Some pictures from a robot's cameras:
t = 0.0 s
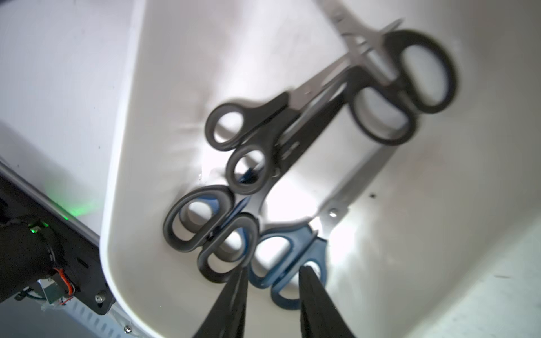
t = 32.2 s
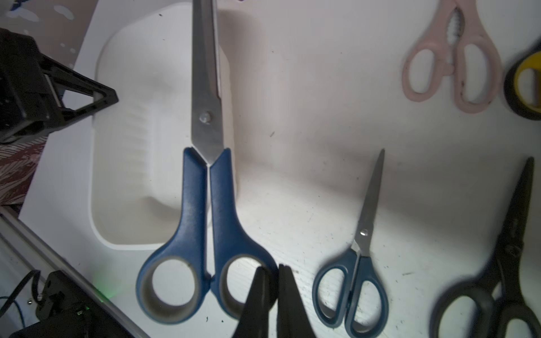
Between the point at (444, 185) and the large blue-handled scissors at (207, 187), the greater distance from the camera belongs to the point at (444, 185).
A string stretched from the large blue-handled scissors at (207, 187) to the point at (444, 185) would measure 21 cm.
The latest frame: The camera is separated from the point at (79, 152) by 33 cm.
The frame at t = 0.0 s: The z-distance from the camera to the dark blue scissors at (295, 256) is 15 cm.
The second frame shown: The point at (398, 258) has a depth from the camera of 18 cm.
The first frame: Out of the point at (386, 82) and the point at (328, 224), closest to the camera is the point at (386, 82).
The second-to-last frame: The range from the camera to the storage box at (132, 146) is 10 cm.
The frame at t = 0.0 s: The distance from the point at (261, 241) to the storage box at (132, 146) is 11 cm.
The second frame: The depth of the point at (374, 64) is 21 cm.
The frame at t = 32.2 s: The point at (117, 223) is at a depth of 21 cm.
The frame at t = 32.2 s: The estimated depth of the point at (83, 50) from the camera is 37 cm.
